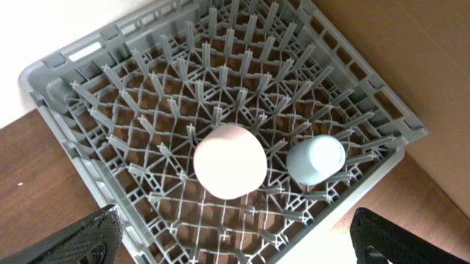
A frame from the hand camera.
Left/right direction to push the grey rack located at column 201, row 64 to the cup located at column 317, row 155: right.
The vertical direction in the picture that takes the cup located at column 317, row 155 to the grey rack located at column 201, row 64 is up.
